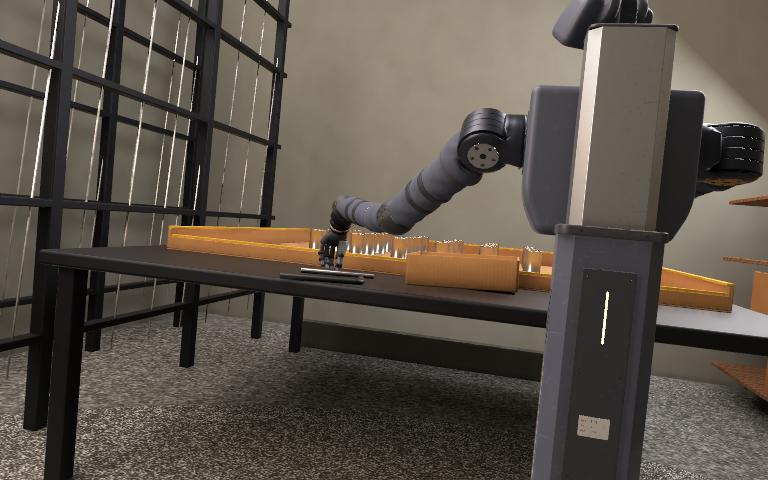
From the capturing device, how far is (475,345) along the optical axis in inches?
138.32

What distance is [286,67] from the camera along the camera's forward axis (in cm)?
447.0

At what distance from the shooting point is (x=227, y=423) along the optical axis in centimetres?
232.4

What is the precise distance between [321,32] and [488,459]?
135.86 inches

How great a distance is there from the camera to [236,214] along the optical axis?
340.1 cm

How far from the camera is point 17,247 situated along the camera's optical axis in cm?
296.6

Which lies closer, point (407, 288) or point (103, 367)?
point (407, 288)

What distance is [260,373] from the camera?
307.7 cm

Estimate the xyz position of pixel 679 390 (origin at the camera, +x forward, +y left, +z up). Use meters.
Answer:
(3.543, -1.876, -0.955)

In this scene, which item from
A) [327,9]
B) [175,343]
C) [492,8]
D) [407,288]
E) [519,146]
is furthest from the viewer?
[327,9]

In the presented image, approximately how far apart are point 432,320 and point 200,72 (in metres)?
2.465

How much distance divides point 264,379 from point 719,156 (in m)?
2.496

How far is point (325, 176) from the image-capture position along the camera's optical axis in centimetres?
440.7

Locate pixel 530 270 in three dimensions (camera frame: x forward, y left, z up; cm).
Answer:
(234.6, -61.6, -12.8)

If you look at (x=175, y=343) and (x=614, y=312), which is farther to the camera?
(x=175, y=343)

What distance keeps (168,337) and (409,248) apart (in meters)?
1.945

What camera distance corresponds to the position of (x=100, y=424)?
219.5cm

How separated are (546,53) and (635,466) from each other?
3655 mm

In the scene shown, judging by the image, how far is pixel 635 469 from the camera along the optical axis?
875mm

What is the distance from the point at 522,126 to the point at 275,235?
6.878 ft

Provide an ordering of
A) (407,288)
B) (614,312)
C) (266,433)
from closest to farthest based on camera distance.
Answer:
(614,312), (407,288), (266,433)

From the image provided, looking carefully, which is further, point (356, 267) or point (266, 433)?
point (266, 433)

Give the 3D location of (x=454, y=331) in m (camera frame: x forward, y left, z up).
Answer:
(4.191, -0.529, -0.687)
